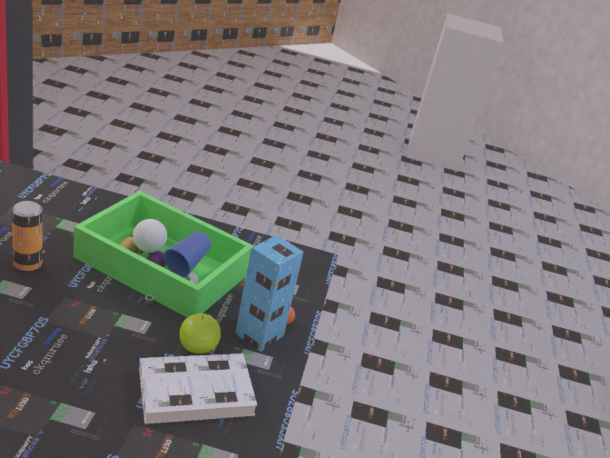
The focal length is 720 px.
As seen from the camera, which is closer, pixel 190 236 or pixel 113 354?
pixel 113 354

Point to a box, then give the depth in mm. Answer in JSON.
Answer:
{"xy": [268, 292], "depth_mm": 1277}

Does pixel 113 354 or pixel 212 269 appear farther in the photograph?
pixel 212 269

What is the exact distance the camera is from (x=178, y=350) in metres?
1.307

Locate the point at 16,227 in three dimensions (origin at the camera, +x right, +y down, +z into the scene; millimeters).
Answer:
(-539, -3, 1351)

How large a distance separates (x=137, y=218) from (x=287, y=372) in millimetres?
535

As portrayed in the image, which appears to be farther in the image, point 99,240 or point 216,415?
point 99,240

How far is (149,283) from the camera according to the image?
1.398m

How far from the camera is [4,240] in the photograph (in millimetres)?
1475

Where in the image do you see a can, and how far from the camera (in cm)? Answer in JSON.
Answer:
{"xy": [27, 235], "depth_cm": 135.9}

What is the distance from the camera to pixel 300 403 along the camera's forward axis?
2544 mm

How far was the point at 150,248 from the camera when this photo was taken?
56.93 inches

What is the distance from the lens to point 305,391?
2.601 metres

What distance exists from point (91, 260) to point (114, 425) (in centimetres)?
41.9

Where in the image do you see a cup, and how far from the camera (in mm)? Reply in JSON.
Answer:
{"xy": [187, 253], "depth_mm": 1417}

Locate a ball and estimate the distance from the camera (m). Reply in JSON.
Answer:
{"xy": [150, 235], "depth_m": 1.435}

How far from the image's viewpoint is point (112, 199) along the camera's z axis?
167.9 centimetres

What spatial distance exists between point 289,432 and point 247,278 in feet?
4.189

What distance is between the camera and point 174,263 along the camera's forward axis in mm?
1463

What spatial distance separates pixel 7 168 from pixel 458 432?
1765 millimetres

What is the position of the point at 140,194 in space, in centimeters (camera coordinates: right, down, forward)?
(-36.1, -7.5, 157.9)
